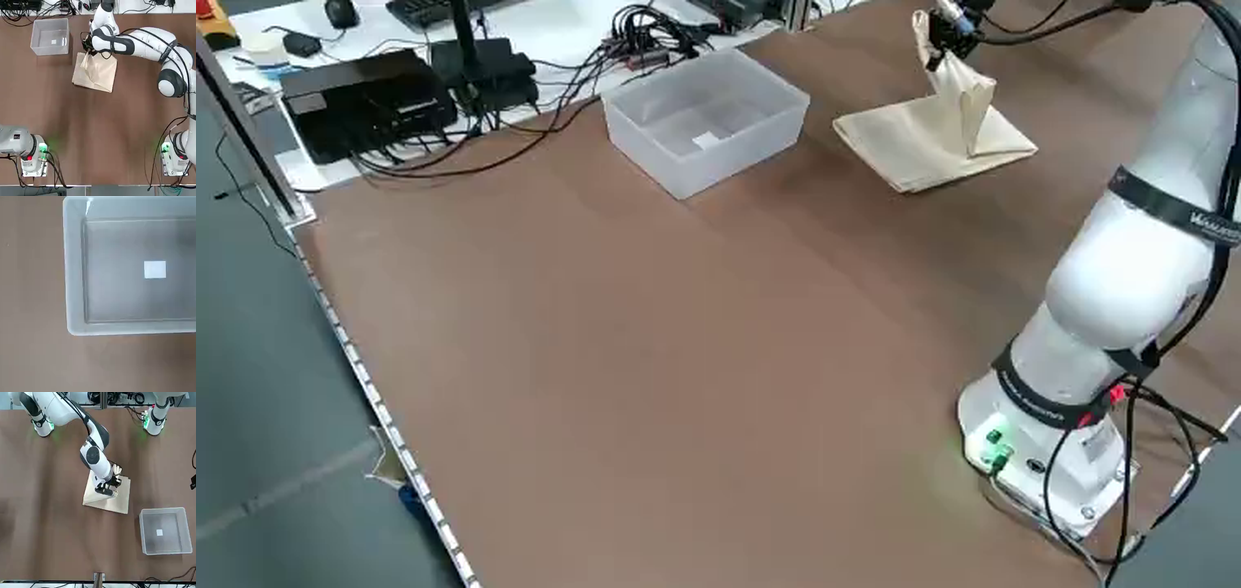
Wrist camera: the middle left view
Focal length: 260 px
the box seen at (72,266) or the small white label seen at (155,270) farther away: small white label
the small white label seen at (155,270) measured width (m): 0.05
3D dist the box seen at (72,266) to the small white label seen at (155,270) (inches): 7
